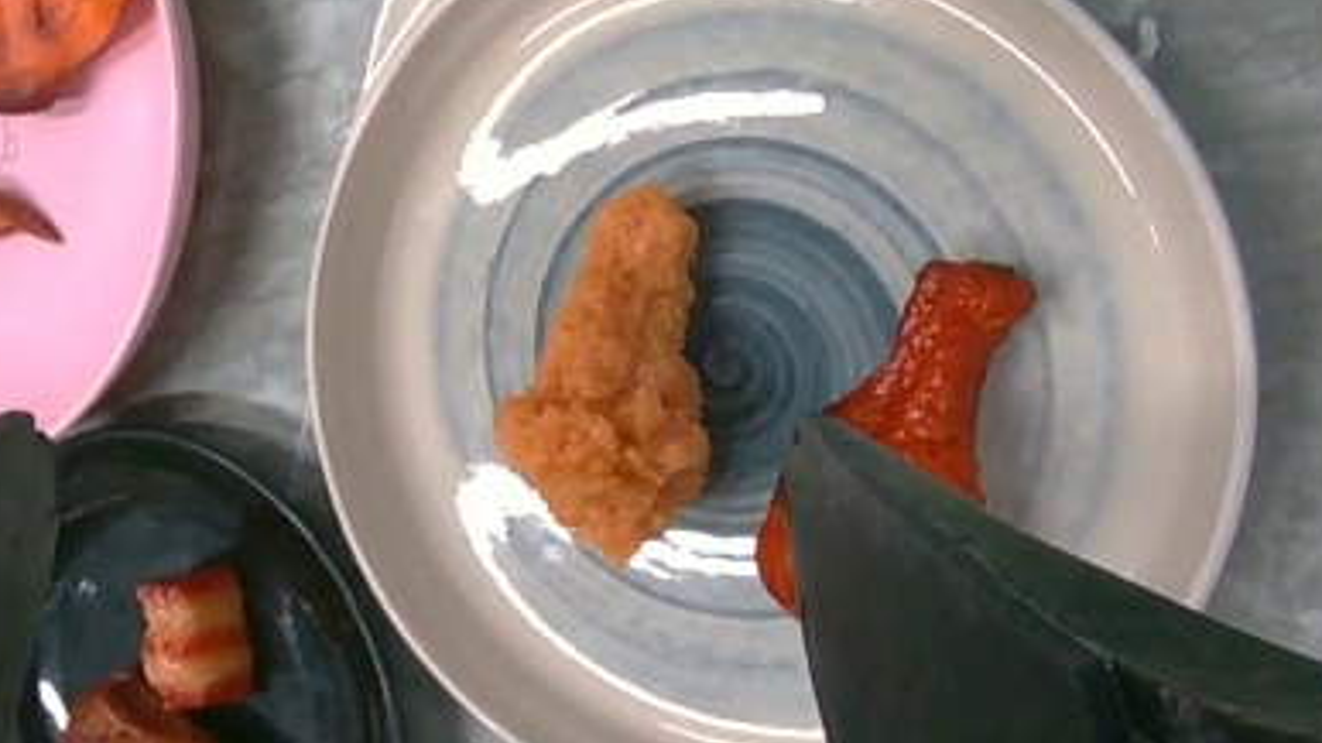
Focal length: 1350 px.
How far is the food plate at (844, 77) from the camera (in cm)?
26.0
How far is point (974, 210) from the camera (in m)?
0.248
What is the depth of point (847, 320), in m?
0.261
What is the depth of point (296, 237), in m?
0.336
